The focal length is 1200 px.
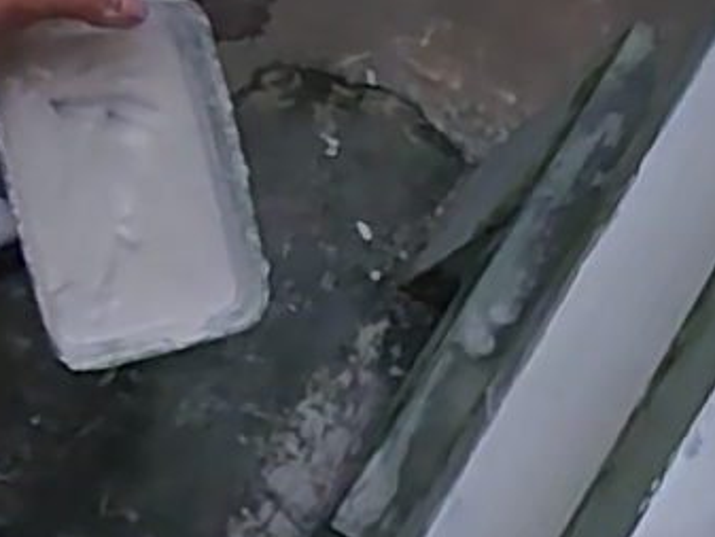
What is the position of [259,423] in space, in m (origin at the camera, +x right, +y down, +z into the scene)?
(-0.122, 0.194, 1.499)

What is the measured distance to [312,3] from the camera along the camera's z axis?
1631 mm

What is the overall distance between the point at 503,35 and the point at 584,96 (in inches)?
20.98

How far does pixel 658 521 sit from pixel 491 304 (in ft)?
1.894

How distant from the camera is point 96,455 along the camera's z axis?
1484mm

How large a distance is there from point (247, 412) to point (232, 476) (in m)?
0.082

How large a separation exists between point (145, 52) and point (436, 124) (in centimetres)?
106.6

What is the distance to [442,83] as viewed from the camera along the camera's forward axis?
164.4 centimetres

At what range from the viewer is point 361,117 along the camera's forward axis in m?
1.595

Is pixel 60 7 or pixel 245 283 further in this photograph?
pixel 245 283

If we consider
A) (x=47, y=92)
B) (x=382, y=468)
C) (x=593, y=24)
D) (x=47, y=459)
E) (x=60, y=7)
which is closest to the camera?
(x=60, y=7)

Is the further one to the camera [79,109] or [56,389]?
[56,389]

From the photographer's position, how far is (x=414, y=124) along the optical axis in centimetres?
162.7

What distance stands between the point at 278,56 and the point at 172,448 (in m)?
0.539

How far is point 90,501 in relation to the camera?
1.444 meters

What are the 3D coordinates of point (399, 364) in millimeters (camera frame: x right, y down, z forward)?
(52, 120, 1513)

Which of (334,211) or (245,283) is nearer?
(245,283)

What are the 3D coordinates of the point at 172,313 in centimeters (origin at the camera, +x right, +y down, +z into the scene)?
(-9.4, 2.3, 60.4)

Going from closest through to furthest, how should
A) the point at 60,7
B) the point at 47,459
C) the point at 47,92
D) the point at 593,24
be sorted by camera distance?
the point at 60,7 < the point at 47,92 < the point at 47,459 < the point at 593,24

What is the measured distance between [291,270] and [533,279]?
1.748ft

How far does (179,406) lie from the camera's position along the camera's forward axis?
148.9cm

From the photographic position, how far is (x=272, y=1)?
1.624 m

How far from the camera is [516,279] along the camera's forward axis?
42.18 inches
